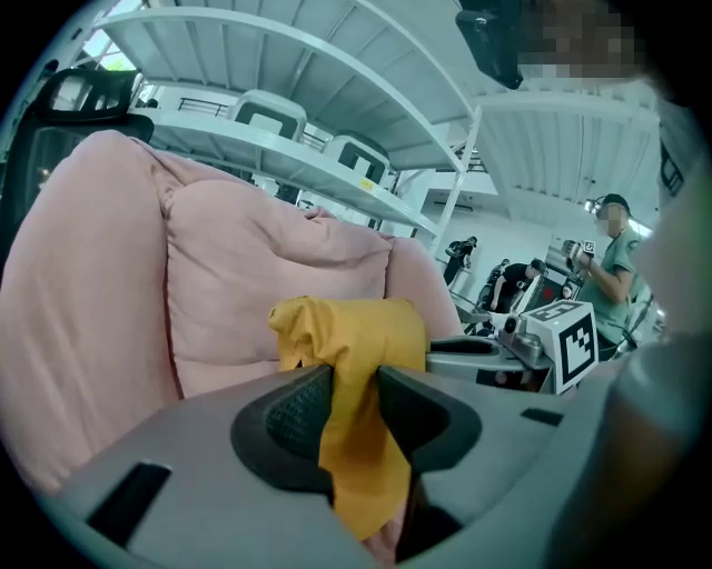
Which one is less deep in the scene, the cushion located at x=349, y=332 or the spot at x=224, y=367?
cushion located at x=349, y=332
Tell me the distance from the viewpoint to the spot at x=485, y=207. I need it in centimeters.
363.1
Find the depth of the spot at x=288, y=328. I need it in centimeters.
11.4
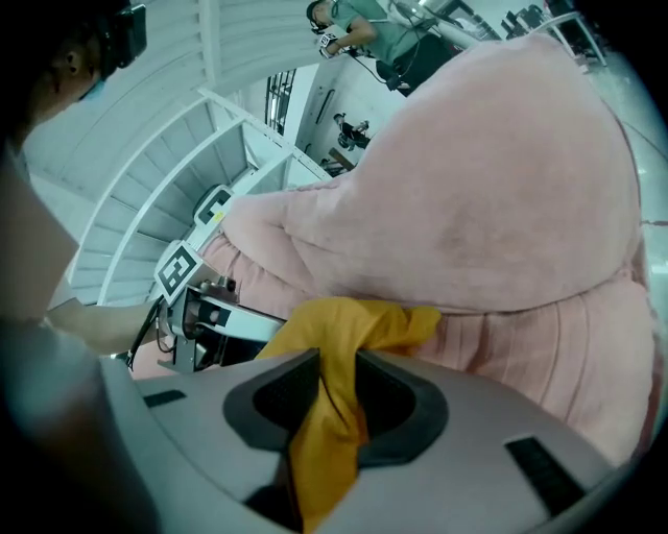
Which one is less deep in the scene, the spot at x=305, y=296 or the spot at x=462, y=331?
spot at x=462, y=331
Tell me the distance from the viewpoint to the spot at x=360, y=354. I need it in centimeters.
9.7
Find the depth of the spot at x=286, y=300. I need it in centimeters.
33.9
